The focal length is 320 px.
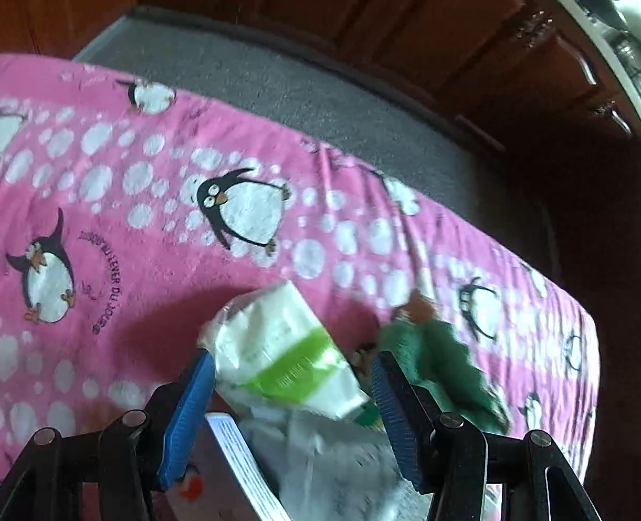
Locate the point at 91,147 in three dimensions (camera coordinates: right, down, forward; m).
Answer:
(-0.134, -0.071, 0.150)

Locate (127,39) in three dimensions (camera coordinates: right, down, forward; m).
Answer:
(-0.617, -0.762, 0.755)

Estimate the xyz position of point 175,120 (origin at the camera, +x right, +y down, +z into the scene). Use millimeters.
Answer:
(-89, -91, 177)

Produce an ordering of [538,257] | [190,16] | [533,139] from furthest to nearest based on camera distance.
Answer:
[538,257], [533,139], [190,16]

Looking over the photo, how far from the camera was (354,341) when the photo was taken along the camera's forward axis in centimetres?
18.0

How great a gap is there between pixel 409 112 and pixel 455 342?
3.835 ft

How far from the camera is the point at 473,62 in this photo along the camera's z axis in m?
0.83

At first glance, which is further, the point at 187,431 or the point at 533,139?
the point at 533,139

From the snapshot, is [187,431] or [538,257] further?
[538,257]

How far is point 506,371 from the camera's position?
0.743 feet

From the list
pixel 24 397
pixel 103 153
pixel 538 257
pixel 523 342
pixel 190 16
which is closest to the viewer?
pixel 24 397

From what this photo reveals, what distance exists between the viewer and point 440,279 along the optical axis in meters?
0.22

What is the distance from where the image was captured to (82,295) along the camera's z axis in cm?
12.9

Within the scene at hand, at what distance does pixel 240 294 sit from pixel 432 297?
128 millimetres

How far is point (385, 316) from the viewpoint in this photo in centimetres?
19.3

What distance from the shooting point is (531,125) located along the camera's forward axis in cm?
97.4

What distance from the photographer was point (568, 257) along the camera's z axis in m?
1.18

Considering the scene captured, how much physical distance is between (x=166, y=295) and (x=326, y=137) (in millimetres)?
876

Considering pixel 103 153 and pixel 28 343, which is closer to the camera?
pixel 28 343

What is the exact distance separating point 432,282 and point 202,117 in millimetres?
189

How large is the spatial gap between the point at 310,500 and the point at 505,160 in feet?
4.78

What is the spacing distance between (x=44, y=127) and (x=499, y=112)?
1.28m

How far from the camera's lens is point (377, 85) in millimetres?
1036
